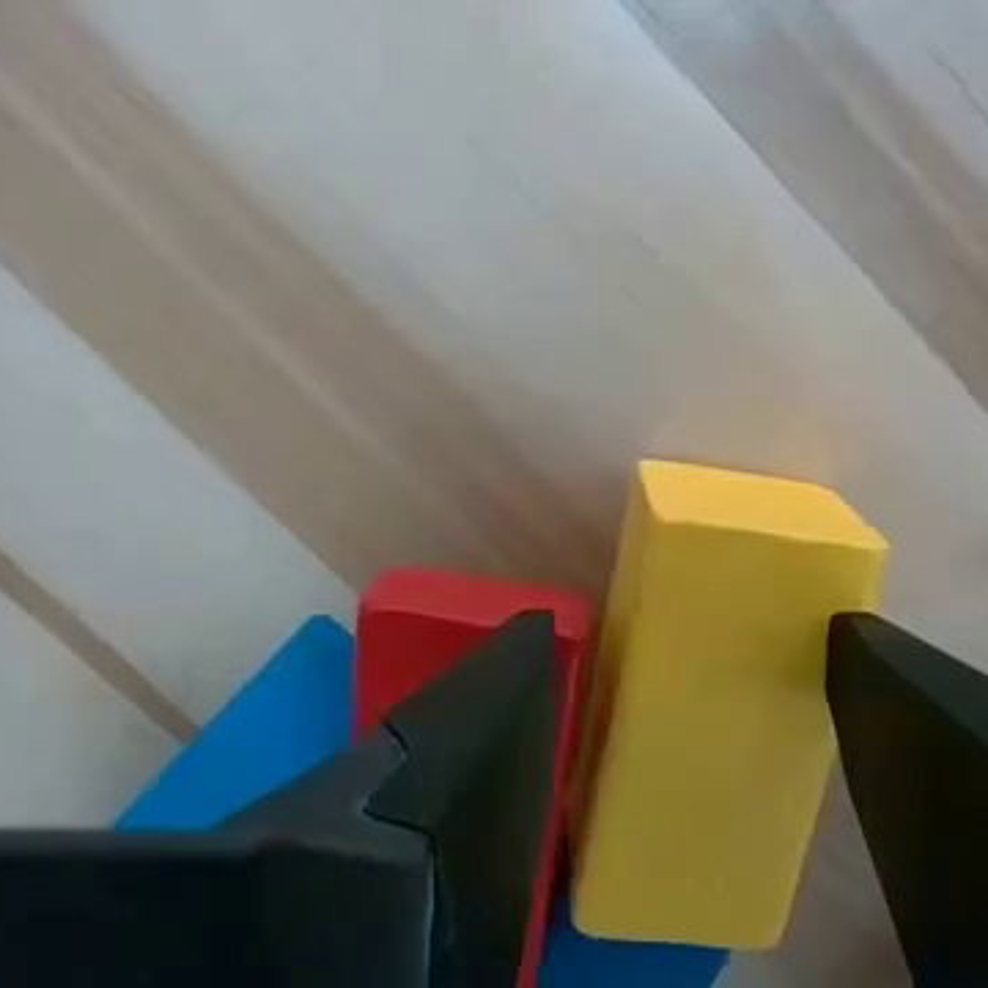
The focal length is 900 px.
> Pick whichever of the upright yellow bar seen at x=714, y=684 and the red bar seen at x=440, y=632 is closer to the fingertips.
It's the upright yellow bar.
